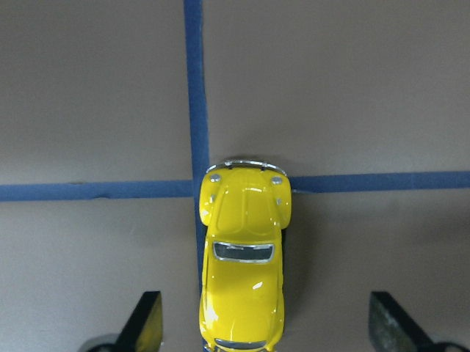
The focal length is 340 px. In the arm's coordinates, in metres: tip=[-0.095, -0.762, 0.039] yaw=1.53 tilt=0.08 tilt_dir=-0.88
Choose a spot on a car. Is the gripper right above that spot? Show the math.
Car: pixel (241, 279)
Spot straight below the gripper: (263, 298)
Error right in the picture ≈ -0.009 m
Error up in the picture ≈ 0.011 m
Picture right, in the arm's axes = (cos(yaw), sin(yaw)) = (cos(1.53), sin(1.53)) = (0.041, 0.999)
Picture up, in the arm's axes = (-sin(yaw), cos(yaw)) = (-0.999, 0.041)
Move = error right × picture right + error up × picture up = -0.009 × (0.041, 0.999) + 0.011 × (-0.999, 0.041) = (-0.011, -0.009) m
Target = tip + move = (-0.095, -0.762) + (-0.011, -0.009) = (-0.106, -0.771) m
Distance to move = √((-0.011)² + (-0.009)²) = 0.014 m
Lined up (within 0.02 m)? 0.014 < 0.02, so yes
